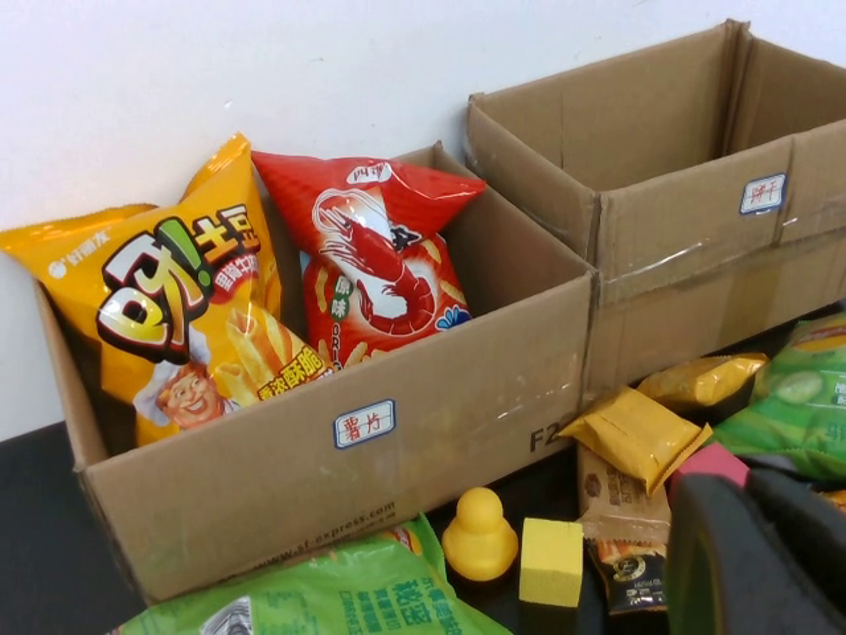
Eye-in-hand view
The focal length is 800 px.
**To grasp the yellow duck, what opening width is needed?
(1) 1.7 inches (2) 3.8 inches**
(1)

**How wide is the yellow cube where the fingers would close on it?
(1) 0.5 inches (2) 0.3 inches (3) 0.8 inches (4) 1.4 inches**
(4)

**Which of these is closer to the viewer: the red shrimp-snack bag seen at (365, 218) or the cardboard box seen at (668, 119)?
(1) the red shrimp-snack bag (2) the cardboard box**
(1)

